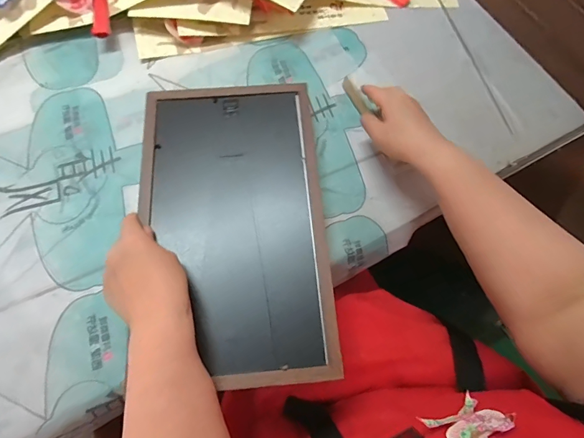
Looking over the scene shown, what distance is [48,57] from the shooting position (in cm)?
56.2

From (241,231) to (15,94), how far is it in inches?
15.78

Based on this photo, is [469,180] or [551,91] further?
[551,91]

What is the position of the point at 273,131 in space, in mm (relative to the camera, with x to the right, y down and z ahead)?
(-23, -106, 461)

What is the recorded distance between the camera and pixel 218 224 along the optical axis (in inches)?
16.31

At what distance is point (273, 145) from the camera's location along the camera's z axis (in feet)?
1.489

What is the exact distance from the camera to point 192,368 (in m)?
0.322

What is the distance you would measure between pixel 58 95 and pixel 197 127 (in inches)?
9.16

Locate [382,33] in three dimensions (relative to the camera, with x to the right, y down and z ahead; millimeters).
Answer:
(140, -287, 592)

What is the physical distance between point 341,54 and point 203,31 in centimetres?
20.8

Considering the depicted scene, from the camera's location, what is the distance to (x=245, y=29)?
57.6 centimetres

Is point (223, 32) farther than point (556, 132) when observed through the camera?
Yes

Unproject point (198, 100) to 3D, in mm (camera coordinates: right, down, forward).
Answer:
(-117, -149, 479)

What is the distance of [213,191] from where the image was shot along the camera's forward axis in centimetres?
42.8

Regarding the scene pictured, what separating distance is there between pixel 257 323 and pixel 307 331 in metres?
0.050

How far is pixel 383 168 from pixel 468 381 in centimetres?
26.9

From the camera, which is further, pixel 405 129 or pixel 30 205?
pixel 30 205

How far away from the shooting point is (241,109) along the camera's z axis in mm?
473

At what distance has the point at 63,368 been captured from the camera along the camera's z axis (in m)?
0.395

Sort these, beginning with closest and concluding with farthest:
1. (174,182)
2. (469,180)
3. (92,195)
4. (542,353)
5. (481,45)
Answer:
(542,353), (469,180), (174,182), (92,195), (481,45)

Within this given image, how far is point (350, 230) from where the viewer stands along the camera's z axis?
17.95 inches

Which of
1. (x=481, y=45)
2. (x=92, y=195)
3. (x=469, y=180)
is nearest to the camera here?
(x=469, y=180)

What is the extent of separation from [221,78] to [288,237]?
27.5cm
